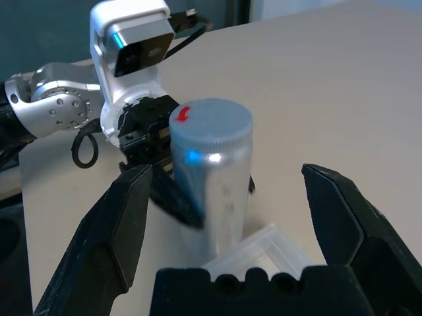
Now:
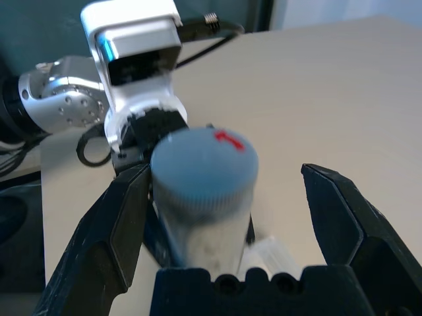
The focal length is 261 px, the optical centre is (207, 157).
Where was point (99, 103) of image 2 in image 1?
[87, 103]
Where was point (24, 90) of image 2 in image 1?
[13, 94]
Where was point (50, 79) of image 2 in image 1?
[37, 84]
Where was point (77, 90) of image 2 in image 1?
[66, 92]
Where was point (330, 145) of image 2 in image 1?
[320, 130]
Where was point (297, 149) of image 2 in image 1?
[289, 136]
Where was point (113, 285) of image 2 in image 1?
on the gripper
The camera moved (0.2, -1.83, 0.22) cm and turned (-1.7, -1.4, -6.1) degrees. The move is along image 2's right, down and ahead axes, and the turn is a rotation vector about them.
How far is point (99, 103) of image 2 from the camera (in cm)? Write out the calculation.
In image 1: (87, 103)
Lens distortion: small
Corrected for the turn = (87, 103) rotated by (1.7, 1.4, 6.1) degrees = (101, 83)
Parallax in y = 83 - 103 = -20 px
Pixels from centre = 83 - 157 = -74 px
Depth = (focal length * move down - pixels from centre * move ahead) / parallax = (261 * (-1.83) - (-74) * 0.22) / (-20) = (-477.63 - (-16.28)) / (-20) = -461.35 / (-20) = 23.1 cm
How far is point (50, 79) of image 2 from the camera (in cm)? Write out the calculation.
In image 1: (37, 84)
Lens distortion: small
Corrected for the turn = (37, 84) rotated by (1.7, 1.4, 6.1) degrees = (53, 59)
Parallax in y = 59 - 79 = -20 px
Pixels from centre = 59 - 157 = -98 px
Depth = (focal length * move down - pixels from centre * move ahead) / parallax = (261 * (-1.83) - (-98) * 0.22) / (-20) = (-477.63 - (-21.56)) / (-20) = -456.07 / (-20) = 22.8 cm
